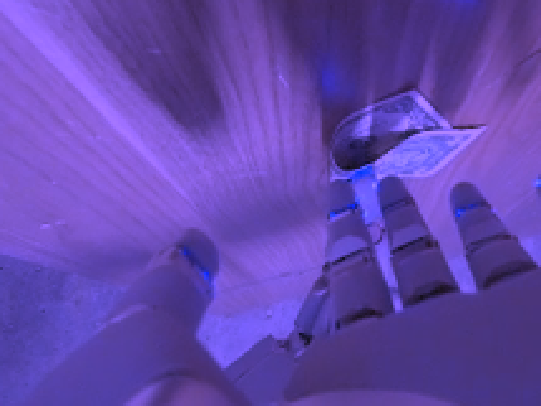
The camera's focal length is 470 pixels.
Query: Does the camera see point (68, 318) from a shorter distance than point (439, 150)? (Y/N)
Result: N
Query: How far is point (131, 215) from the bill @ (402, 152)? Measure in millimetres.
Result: The Euclidean distance from point (131, 215) to the bill @ (402, 152) measures 152 mm.
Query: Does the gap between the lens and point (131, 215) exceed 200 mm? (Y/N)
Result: Y
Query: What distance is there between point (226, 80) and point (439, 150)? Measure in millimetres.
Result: The distance of point (226, 80) from point (439, 150) is about 149 mm.
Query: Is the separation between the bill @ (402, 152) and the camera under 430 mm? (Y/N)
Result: Y
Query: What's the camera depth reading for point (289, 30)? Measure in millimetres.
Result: Point (289, 30) sits 145 mm from the camera.
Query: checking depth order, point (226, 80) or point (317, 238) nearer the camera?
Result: Out of point (226, 80) and point (317, 238), closest to the camera is point (226, 80).
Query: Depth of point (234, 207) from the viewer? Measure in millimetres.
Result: Point (234, 207) lies at roughly 294 mm from the camera.
